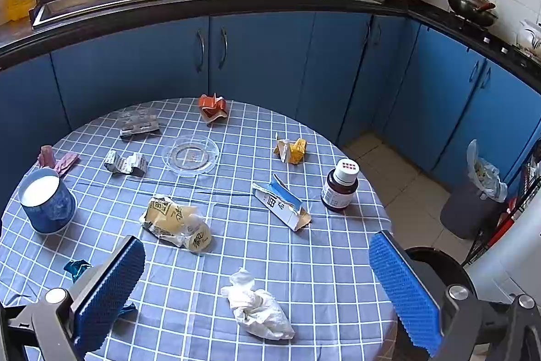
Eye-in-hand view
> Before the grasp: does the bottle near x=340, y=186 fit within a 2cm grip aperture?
no
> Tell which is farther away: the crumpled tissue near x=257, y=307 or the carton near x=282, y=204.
The carton is farther.
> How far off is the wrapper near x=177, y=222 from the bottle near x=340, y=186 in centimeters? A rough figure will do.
21cm or so.
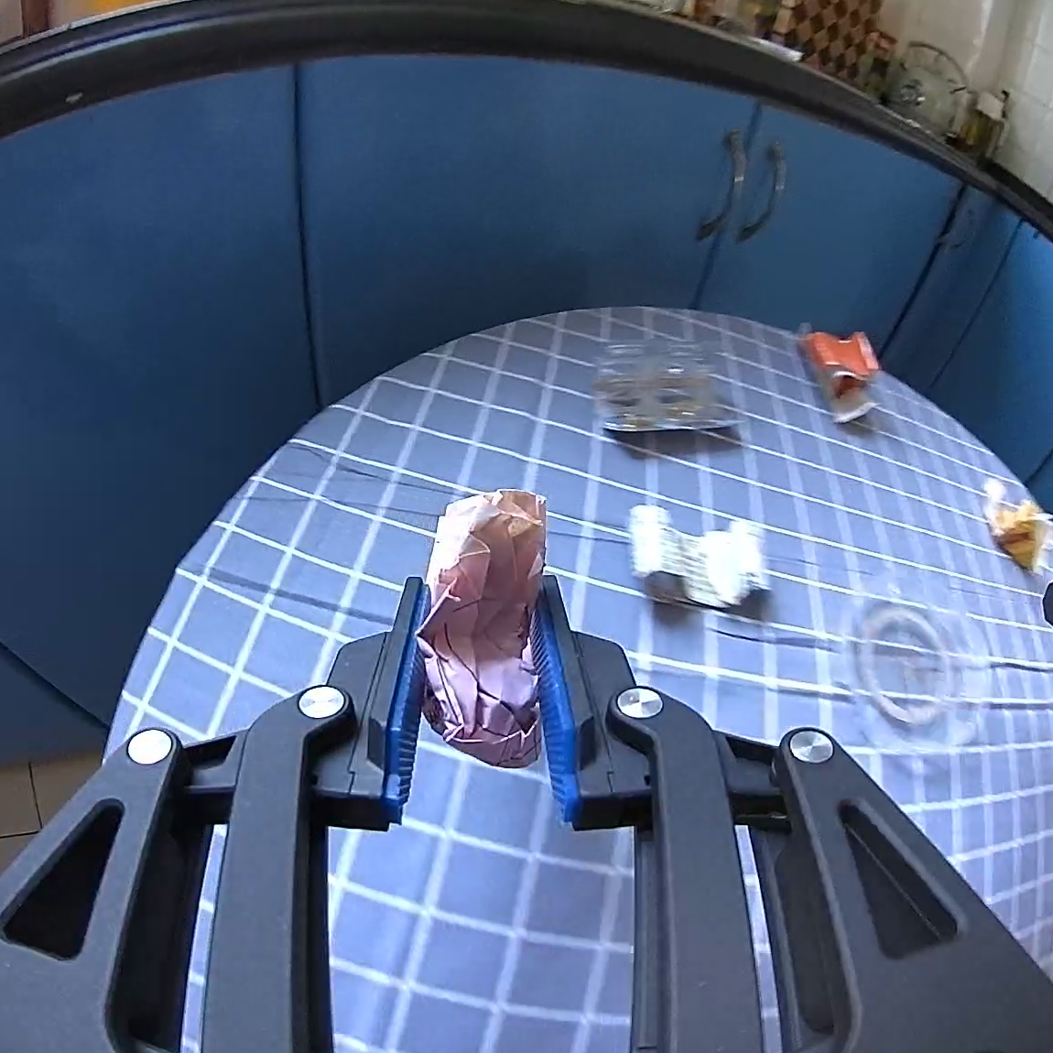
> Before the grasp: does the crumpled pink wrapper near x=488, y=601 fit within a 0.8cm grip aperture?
no
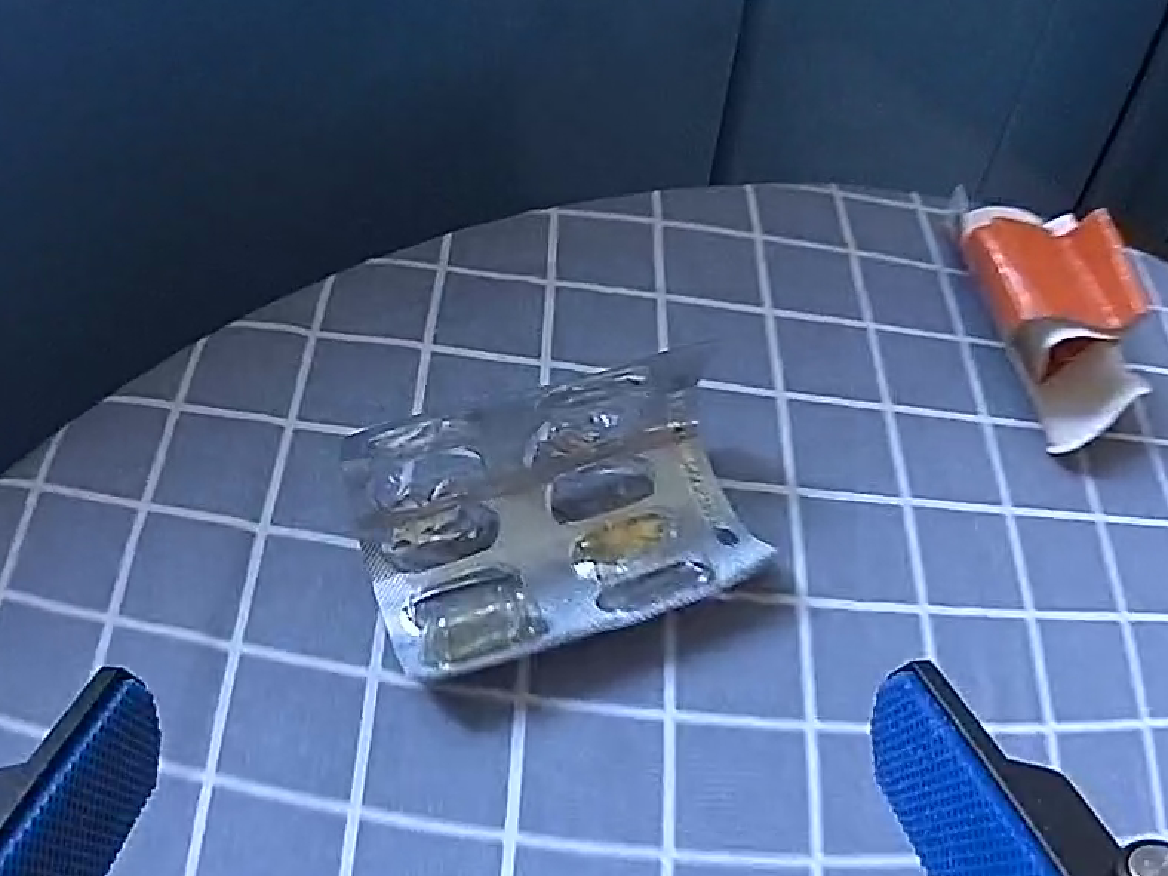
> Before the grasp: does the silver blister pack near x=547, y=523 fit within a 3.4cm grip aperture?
no
